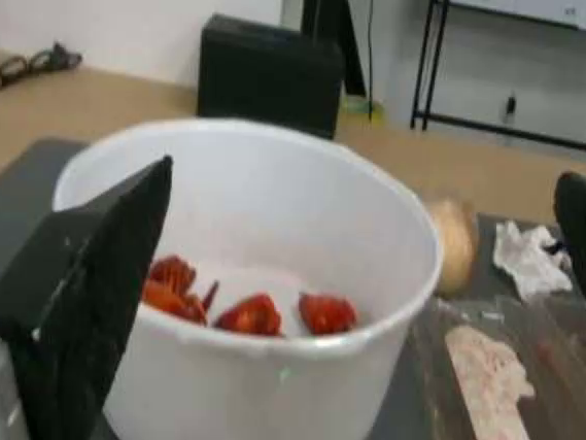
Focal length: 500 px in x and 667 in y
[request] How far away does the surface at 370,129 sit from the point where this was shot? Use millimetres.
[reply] roughly 796 millimetres
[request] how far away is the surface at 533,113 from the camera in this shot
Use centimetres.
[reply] roughly 309.3 centimetres
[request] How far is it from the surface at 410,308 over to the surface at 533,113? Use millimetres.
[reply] roughly 3258 millimetres
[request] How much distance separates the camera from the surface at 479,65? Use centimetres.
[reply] roughly 298.7 centimetres
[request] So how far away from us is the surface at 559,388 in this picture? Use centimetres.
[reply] roughly 35.4 centimetres
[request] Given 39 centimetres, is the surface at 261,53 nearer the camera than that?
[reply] no
